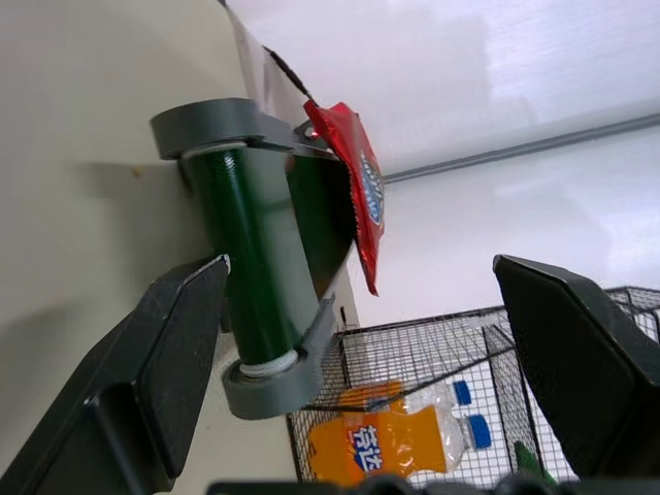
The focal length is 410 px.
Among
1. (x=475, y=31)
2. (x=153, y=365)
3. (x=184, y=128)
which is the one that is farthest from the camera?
(x=475, y=31)

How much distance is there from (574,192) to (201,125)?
36.15 inches

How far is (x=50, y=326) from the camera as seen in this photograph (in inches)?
4.46

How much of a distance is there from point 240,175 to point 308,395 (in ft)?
0.26

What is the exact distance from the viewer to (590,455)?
0.230ft

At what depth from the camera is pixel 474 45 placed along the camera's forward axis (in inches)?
30.03

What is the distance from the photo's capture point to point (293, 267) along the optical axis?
0.499 ft

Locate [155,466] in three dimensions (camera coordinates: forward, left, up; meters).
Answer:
(0.068, 0.029, -0.037)

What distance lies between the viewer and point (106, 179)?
140 millimetres

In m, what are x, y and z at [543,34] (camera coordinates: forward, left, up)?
(0.752, -0.402, 0.403)

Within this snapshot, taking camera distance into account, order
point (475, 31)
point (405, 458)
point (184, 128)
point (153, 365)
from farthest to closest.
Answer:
point (475, 31) > point (405, 458) > point (184, 128) > point (153, 365)

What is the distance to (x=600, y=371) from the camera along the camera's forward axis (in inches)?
2.63

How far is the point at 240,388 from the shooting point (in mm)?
136

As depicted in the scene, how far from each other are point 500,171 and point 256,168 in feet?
2.73

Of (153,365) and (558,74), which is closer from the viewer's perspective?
(153,365)

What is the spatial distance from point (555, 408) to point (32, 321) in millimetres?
128

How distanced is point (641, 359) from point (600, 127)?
3.101 ft

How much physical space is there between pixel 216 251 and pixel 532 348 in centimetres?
9.2

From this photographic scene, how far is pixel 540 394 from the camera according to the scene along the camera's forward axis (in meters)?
0.09

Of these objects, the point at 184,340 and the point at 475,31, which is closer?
the point at 184,340

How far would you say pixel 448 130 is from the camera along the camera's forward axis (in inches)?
33.08

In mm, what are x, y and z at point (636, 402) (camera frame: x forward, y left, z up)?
(60, -46, -23)

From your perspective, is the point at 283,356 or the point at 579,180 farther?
the point at 579,180
